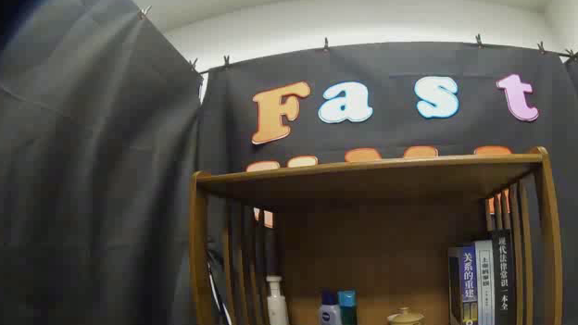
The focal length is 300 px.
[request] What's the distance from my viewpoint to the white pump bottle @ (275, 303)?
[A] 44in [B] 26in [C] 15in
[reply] B
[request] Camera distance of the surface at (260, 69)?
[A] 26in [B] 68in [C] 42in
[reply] B
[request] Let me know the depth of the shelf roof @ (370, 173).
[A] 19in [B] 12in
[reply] A
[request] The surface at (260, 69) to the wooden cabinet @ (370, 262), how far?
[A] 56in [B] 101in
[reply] A
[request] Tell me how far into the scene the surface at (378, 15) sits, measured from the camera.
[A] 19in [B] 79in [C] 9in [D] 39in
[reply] B
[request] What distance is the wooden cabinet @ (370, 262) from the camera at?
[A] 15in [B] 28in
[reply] B
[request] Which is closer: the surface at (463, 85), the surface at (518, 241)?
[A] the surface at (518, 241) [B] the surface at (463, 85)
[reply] A
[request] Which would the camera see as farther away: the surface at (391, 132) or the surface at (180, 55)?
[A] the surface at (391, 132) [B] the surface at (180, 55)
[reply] B
